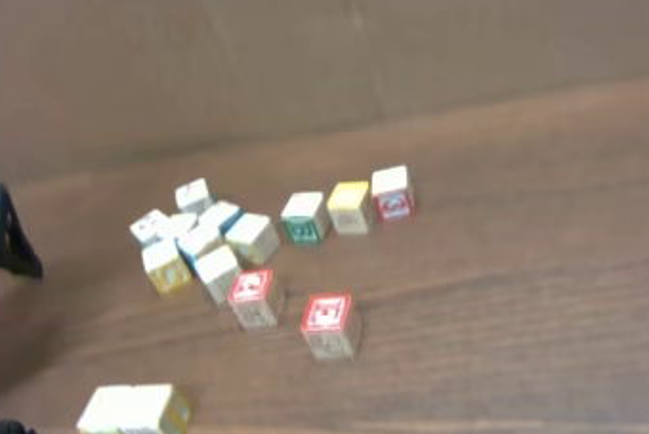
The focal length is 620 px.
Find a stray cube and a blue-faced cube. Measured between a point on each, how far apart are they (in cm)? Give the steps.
Stray cube: pixel (329, 318), depth ~ 40.9 cm
Blue-faced cube: pixel (304, 215), depth ~ 51.4 cm
Difference in the image plane ~ 7.5 cm
Depth difference = 51.4 - 40.9 = 10.5 cm
Straight-line distance = sqrt(difference in the image plane**2 + depth difference**2) = sqrt(7.5**2 + 10.5**2) = 12.9 cm
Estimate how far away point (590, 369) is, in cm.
35.8
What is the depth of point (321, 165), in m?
0.627
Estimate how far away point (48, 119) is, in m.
0.743
